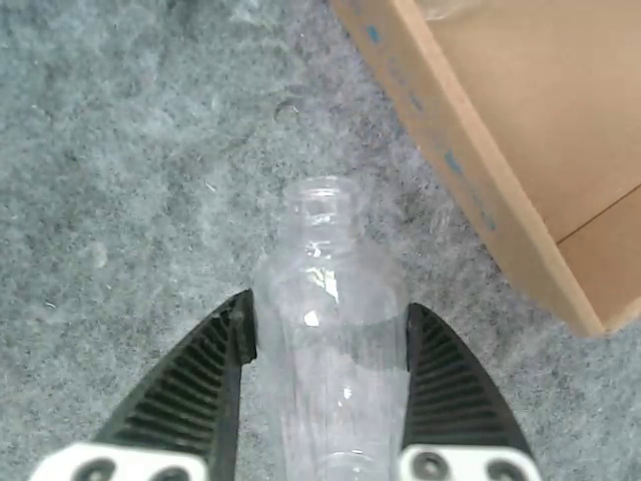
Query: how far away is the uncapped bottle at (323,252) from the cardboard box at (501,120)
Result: about 84mm
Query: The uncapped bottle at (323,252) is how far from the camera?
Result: about 148mm
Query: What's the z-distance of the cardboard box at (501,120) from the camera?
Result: about 169mm
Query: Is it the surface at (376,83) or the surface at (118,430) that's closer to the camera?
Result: the surface at (118,430)
